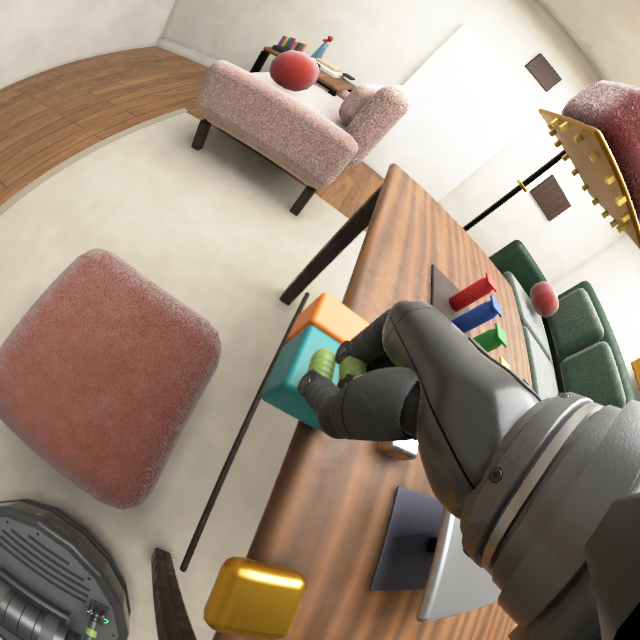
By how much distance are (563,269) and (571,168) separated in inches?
52.55

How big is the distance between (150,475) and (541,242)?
3.834 metres

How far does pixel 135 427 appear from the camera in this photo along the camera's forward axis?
0.501 meters

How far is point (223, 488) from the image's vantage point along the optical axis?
30.88 inches

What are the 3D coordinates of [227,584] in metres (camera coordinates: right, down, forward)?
(-0.062, 0.177, 0.123)

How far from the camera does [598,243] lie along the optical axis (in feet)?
7.047

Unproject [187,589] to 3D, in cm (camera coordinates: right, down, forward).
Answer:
(-42.3, 86.1, 53.6)

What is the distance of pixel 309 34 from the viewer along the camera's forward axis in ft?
5.618

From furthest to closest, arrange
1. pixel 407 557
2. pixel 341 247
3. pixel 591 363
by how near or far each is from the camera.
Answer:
pixel 591 363 → pixel 341 247 → pixel 407 557

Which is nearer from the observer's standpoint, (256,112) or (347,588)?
(347,588)

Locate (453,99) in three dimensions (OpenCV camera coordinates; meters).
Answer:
(1.216, -2.008, 1.821)

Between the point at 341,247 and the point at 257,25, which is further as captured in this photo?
the point at 257,25

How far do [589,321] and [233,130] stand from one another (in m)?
2.824

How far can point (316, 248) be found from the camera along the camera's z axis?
1.548m

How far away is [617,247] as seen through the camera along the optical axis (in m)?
1.952

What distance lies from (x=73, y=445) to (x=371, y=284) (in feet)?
2.217

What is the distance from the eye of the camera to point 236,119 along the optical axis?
3.672 ft

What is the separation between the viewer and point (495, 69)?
143.7 cm

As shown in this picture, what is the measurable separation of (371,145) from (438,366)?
1.363 metres

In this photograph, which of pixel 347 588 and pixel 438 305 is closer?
pixel 347 588

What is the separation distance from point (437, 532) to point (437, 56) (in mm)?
3014

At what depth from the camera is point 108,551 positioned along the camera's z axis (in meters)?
0.457

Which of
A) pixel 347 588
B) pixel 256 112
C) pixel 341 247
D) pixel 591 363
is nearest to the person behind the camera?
pixel 347 588
